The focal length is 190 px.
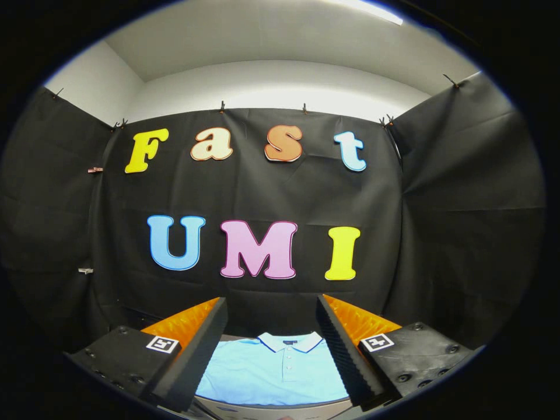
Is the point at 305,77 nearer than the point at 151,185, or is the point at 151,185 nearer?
the point at 151,185

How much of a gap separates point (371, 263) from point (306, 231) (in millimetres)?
393

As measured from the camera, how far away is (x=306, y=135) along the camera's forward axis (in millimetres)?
913

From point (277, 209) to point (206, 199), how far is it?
0.34 m

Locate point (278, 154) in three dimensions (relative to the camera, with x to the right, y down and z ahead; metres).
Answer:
(-0.006, -0.314, 0.889)

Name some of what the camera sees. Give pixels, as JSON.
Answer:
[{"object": "light blue polo shirt", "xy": [274, 370]}]

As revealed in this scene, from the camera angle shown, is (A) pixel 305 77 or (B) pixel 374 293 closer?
(B) pixel 374 293

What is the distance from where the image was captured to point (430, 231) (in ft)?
2.20

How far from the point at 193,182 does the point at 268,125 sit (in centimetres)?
51.7

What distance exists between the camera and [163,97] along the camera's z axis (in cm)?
94.3

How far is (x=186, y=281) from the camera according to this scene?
2.517ft

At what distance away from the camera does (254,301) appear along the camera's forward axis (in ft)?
2.52

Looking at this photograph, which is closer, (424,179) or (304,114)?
(424,179)

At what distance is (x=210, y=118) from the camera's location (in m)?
0.90

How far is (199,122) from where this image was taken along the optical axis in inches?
35.25

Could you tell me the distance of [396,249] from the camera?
0.84 m

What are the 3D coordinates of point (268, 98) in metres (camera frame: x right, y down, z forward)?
(-0.067, -0.794, 0.971)

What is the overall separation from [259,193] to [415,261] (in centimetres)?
87.5
